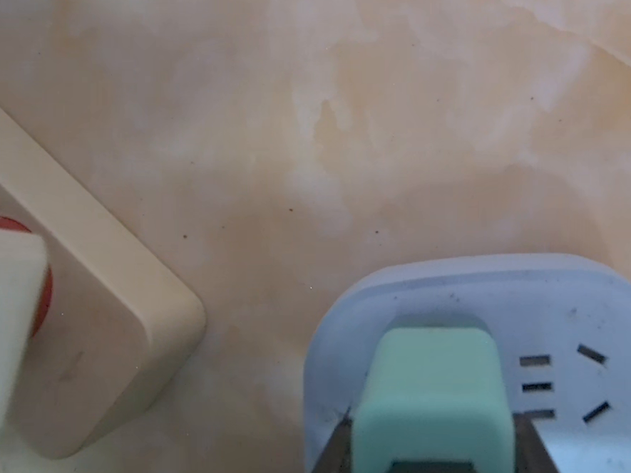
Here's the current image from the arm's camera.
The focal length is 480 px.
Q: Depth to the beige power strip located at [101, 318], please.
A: About 15.6 centimetres
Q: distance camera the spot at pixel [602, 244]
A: About 13.9 centimetres
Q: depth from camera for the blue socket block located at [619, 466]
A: About 11.5 centimetres
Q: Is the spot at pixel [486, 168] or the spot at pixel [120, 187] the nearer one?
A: The spot at pixel [486, 168]
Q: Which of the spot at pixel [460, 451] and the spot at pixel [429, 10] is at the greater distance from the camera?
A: The spot at pixel [429, 10]
